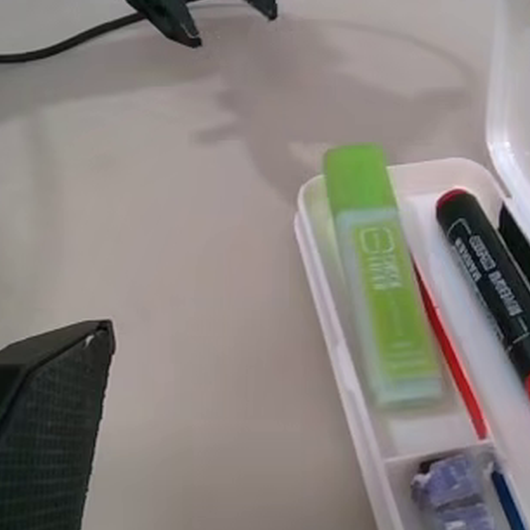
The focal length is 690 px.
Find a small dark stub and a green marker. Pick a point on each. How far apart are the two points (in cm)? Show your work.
Small dark stub: at (459, 504), depth ~ 20.3 cm
Green marker: at (378, 276), depth ~ 25.6 cm
Offset in the image plane ~ 7.1 cm
Depth offset = 25.6 - 20.3 = 5.3 cm
Distance = sqrt(offset in the image plane**2 + depth offset**2) = sqrt(7.1**2 + 5.3**2) = 8.9 cm
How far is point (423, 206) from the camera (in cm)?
30.9
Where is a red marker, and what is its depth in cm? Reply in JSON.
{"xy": [518, 329], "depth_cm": 24.2}
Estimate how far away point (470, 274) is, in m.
0.268
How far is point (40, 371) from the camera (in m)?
0.075
